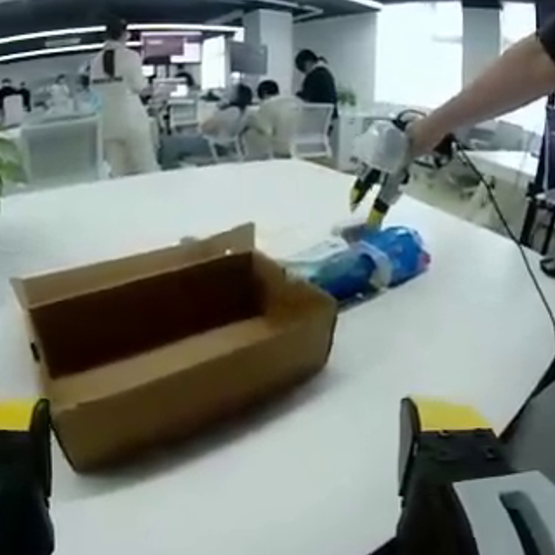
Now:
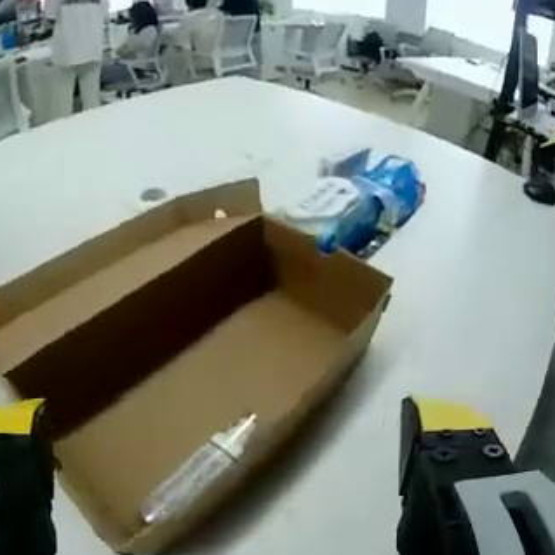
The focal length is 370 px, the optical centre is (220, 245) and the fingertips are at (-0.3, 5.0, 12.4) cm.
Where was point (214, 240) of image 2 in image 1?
[208, 262]
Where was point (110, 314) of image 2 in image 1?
[116, 295]
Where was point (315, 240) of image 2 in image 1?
[290, 274]
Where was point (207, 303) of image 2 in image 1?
[198, 311]
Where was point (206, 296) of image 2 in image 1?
[197, 304]
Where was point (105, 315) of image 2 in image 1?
[111, 294]
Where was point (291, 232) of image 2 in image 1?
[271, 265]
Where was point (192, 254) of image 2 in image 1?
[188, 267]
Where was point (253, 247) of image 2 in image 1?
[243, 276]
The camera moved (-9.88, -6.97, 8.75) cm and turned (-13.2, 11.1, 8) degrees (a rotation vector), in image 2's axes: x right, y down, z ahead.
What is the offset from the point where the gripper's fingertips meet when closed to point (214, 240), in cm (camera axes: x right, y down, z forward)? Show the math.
Match in image 1: (208, 262)
Lens distortion: small
With the camera's turn undone = (208, 262) rotated by (13.2, -11.1, -8) degrees = (130, 182)
Parallax in x = 130 - 214 = -84 px
Pixels from centre = 130 - 220 = -90 px
Depth = (focal length * move right - pixels from centre * move ahead) / parallax = (370 * (-9.88) - (-90) * 8.75) / (-84) = (-3655.6 - (-787.5)) / (-84) = -2868.1 / (-84) = 34.1 cm
Right of the camera = (x - centre x) * depth / focal length = (214 - 220) * 34.1 / 370 = -0.6 cm
Down from the camera = (y - centre y) * depth / focal length = (240 - 245) * 34.1 / 370 = -0.5 cm
From the fingertips = (right, down, depth) - fingertips = (-0.6, -0.5, 34.1) - (-0.3, 5.0, 12.4) = (-0.3, -5.5, 21.7) cm
Between the fingers? no
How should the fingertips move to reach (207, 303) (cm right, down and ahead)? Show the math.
Match in image 1: (198, 311)
Lens distortion: small
With the camera's turn undone = (198, 311) rotated by (13.2, -11.1, -8) degrees = (129, 233)
Parallax in x = 129 - 207 = -78 px
Pixels from centre = 129 - 220 = -91 px
Depth = (focal length * move right - pixels from centre * move ahead) / parallax = (370 * (-9.88) - (-91) * 8.75) / (-78) = (-3655.6 - (-796.25)) / (-78) = -2859.35 / (-78) = 36.7 cm
Right of the camera = (x - centre x) * depth / focal length = (207 - 220) * 36.7 / 370 = -1.3 cm
Down from the camera = (y - centre y) * depth / focal length = (303 - 245) * 36.7 / 370 = 5.8 cm
From the fingertips = (right, down, depth) - fingertips = (-1.3, 5.8, 36.7) - (-0.3, 5.0, 12.4) = (-1.0, 0.8, 24.3) cm
Between the fingers? no
